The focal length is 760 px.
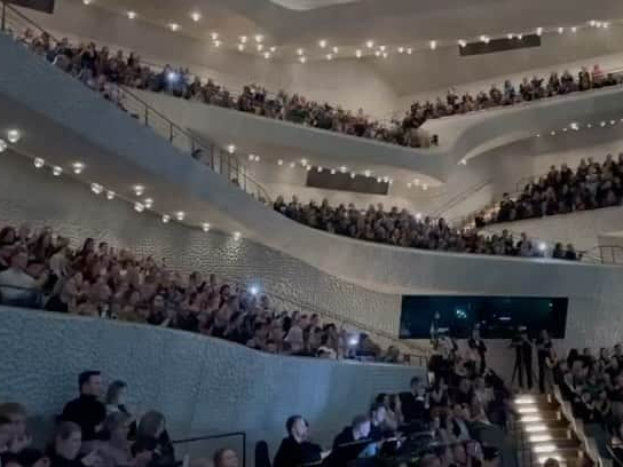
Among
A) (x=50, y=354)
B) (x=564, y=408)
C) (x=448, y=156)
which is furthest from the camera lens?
(x=448, y=156)

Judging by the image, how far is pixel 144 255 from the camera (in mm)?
12619

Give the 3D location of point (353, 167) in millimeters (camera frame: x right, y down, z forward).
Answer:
(1005, -1581, 18192)

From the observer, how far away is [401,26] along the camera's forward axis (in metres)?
19.4

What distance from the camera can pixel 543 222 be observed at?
1819 cm

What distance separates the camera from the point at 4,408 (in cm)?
378

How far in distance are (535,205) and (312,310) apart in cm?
681

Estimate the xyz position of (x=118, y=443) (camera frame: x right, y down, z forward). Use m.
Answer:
(-1.13, 1.23, 4.50)

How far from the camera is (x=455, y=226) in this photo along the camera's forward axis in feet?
67.5

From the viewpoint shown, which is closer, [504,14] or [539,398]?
[539,398]

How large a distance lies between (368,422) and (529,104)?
13963 millimetres

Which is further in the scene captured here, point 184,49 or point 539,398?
point 184,49

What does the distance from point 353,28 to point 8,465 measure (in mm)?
16646

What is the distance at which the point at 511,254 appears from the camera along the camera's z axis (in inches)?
647

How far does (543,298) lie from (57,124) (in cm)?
1163

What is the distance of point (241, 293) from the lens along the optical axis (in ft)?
40.1

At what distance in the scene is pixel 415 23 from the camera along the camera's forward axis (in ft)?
63.5

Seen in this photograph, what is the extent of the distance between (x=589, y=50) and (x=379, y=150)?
801 centimetres

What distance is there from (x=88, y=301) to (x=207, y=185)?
5571mm

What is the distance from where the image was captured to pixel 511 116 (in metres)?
19.5

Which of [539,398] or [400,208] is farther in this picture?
[400,208]

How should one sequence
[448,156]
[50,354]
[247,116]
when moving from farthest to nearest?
[448,156], [247,116], [50,354]

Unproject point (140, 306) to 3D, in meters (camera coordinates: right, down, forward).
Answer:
(-1.59, 0.68, 7.16)
